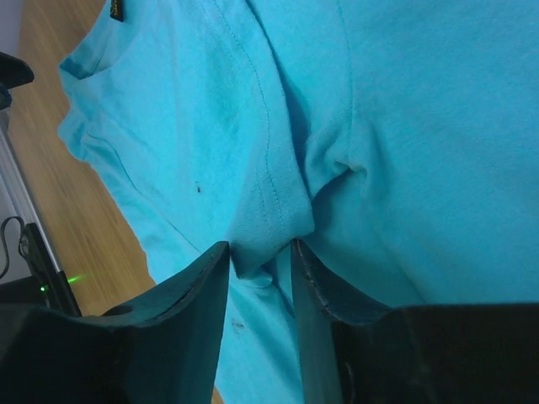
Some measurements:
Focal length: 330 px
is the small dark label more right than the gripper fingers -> no
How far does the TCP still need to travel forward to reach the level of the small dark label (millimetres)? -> 154mm
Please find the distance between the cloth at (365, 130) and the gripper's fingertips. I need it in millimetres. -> 67mm
